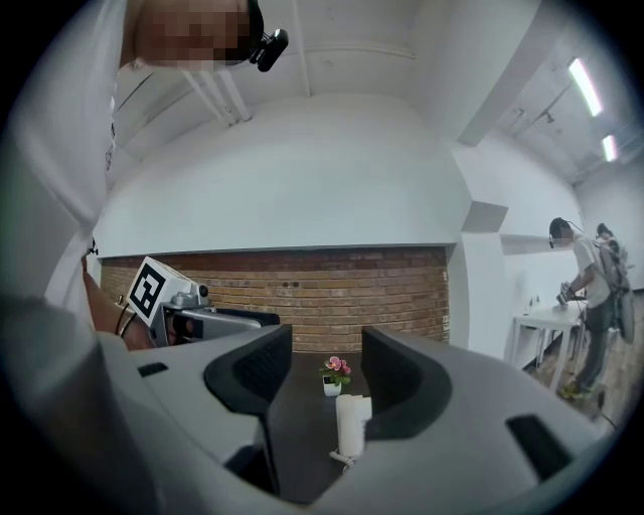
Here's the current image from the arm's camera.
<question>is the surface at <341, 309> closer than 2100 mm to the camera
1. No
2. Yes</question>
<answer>2</answer>
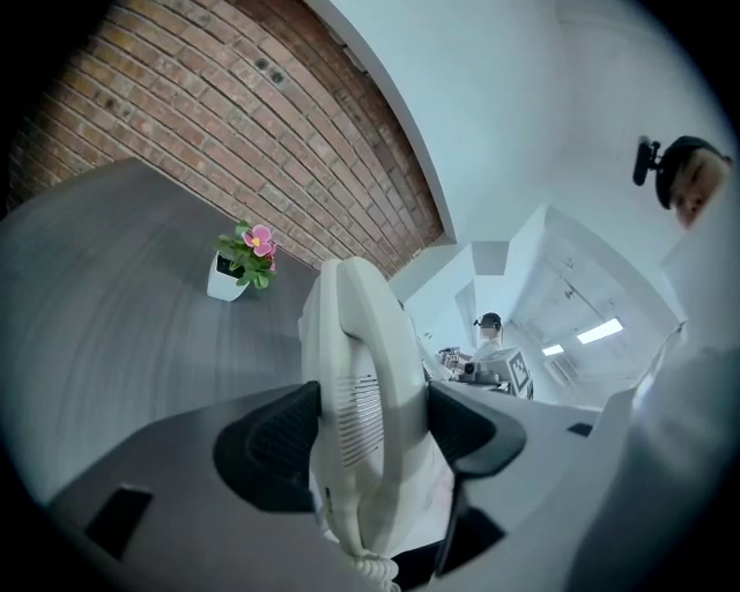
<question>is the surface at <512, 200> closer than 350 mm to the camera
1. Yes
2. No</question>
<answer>2</answer>
